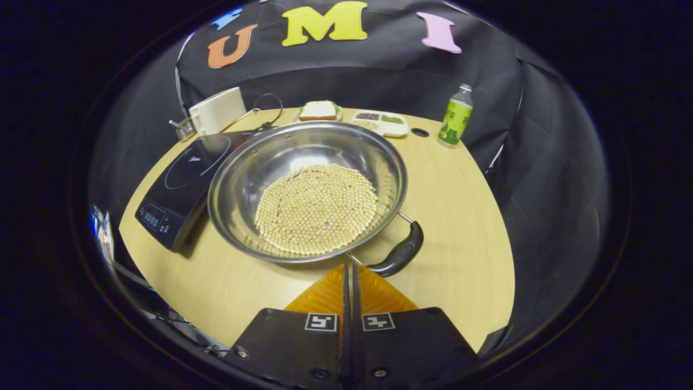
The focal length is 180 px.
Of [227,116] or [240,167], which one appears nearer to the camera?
[240,167]

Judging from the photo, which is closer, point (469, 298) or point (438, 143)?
point (469, 298)

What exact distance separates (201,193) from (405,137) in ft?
1.63

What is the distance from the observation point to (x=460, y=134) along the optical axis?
0.37 metres

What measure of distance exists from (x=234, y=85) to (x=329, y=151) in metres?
0.74

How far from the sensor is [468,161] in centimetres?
37.8

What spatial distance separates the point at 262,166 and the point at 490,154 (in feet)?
3.46

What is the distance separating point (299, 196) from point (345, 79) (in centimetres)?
63.8

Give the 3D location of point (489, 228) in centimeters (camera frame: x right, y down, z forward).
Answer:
(26.7, 6.3, 24.4)

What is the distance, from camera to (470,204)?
0.28 meters

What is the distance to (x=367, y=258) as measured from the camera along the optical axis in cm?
21.4

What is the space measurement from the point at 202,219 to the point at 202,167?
4.73 inches

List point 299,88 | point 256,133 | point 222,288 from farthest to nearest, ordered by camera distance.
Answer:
point 299,88 > point 256,133 > point 222,288

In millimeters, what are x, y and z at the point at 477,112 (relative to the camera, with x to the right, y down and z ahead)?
(603, -456, 535)

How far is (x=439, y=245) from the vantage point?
0.752ft

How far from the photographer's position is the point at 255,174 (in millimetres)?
267

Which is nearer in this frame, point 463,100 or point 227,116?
point 463,100

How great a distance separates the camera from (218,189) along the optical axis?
0.20m

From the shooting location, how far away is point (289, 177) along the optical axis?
0.29m

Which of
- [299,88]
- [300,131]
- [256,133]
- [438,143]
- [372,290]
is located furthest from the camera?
[299,88]

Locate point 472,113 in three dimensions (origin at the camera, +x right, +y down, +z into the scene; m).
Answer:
(0.577, -0.448, 0.549)

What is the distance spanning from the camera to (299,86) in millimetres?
590

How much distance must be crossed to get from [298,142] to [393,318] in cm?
31.7
